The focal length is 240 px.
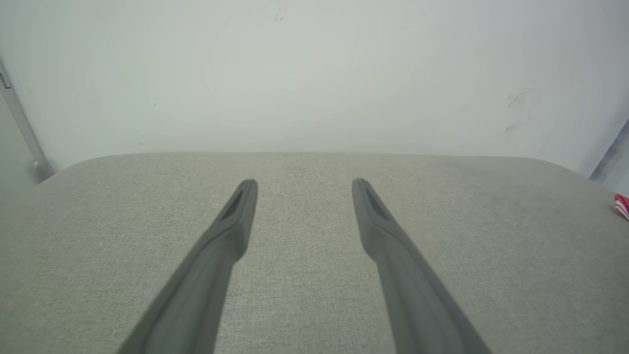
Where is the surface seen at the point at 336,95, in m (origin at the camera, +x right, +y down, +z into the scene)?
(0.061, -0.198, 0.648)

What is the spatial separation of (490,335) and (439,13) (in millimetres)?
668

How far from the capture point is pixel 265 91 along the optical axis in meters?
0.623

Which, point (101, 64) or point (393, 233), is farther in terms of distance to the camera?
point (101, 64)

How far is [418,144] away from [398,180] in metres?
0.399

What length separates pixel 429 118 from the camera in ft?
2.332

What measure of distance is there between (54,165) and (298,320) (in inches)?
35.31

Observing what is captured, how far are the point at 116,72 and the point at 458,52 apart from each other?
86.8 cm

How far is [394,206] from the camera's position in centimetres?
33.7

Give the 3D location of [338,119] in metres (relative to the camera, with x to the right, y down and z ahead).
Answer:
(0.069, -0.141, 0.680)

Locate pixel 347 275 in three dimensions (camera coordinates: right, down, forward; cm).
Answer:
(3.3, 10.6, 23.8)

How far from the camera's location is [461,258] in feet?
0.867

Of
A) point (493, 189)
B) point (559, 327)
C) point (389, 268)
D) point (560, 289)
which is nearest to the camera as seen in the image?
point (389, 268)

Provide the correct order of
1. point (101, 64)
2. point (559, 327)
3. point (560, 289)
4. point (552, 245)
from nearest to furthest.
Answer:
point (559, 327) → point (560, 289) → point (552, 245) → point (101, 64)

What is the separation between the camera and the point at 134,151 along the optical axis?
0.672 meters

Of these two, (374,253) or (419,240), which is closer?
(374,253)

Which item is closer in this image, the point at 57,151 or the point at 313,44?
the point at 313,44

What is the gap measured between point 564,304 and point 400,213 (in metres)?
0.184

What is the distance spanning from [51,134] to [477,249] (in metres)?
0.995

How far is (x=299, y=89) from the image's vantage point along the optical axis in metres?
0.629

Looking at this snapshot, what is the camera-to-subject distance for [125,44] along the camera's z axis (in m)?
0.539

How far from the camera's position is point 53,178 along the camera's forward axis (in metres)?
0.375

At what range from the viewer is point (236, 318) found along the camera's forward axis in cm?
19.7
